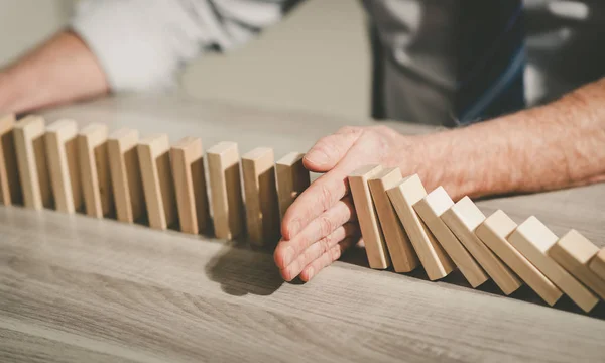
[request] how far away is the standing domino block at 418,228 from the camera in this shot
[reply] 651 millimeters.
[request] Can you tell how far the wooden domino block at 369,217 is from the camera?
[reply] 667 millimeters.
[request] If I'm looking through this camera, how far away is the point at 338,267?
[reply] 687 millimeters.
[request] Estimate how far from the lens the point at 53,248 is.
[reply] 737 millimeters.
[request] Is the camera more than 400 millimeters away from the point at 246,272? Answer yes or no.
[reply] Yes.
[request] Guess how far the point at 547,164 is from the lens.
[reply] 772 millimeters.
